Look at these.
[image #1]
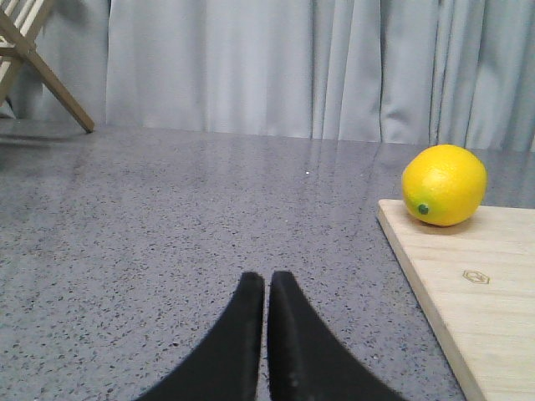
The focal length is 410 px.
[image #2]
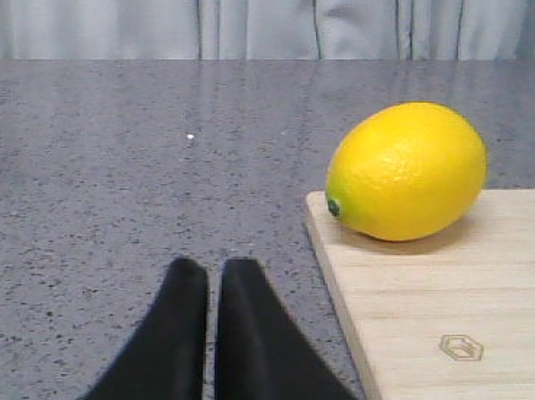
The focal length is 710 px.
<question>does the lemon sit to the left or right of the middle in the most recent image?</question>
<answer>Right.</answer>
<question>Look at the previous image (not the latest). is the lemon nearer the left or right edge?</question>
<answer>Right.</answer>
